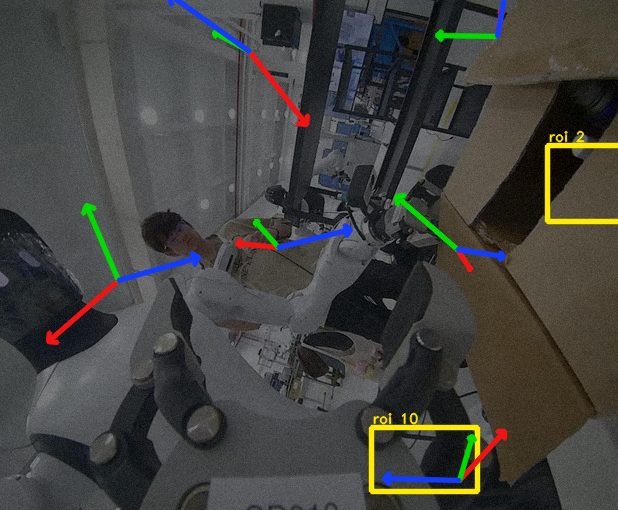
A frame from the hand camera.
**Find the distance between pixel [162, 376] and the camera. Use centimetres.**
7.0 centimetres

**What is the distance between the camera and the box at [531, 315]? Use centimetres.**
13.7 centimetres

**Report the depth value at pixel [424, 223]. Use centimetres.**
38.9 centimetres

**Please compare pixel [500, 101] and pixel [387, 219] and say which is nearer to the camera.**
pixel [500, 101]

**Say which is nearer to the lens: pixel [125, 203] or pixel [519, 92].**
pixel [519, 92]

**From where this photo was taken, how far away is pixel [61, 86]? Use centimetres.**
206.2 centimetres

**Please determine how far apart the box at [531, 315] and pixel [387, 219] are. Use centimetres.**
30.9 centimetres

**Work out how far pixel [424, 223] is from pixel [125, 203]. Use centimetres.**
354.7 centimetres

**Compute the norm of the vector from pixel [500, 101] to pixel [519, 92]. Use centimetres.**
3.3 centimetres

